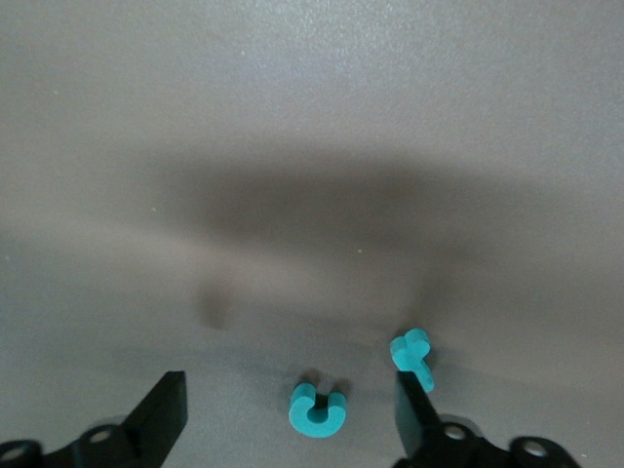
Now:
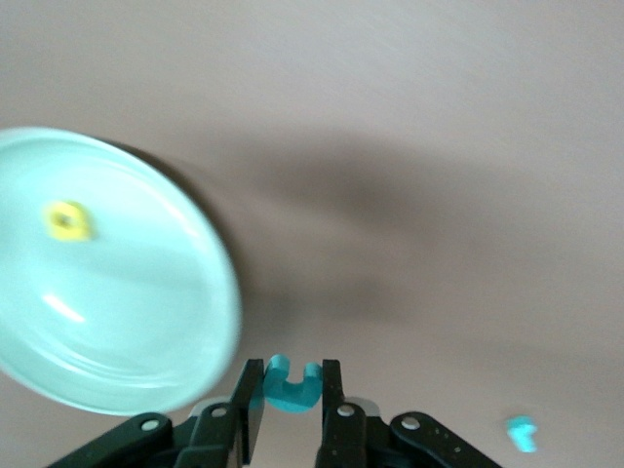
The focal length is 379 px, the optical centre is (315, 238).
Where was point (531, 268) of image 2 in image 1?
[395, 18]
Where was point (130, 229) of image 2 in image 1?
out of view
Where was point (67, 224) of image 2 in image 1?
out of view
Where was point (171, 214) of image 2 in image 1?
out of view
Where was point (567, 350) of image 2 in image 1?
[477, 199]
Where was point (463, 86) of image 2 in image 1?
out of view
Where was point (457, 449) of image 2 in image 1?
on the gripper
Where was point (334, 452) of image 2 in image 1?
on the gripper
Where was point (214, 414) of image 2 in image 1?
on the gripper
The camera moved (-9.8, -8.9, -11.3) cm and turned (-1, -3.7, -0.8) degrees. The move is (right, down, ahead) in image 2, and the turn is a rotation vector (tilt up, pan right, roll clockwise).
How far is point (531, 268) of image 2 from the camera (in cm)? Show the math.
Same point in image 1: (395, 18)
Lens distortion: small
Corrected for the turn = (395, 18) rotated by (1, 3.7, 0.8) degrees = (425, 7)
Shift in y = 7 - 268 = -261 px
Pixels from centre = 7 - 238 = -231 px
Depth = (focal length × move down - pixels from centre × move ahead) / shift = (379 × (-8.9) - (-231) × (-11.3)) / (-261) = (-3373.1 - 2610.3) / (-261) = -5983.4 / (-261) = 22.9 cm
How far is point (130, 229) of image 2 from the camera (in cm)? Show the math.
Same point in image 1: out of view, so can't triangulate
Depth by eye ≈ 24.2 cm
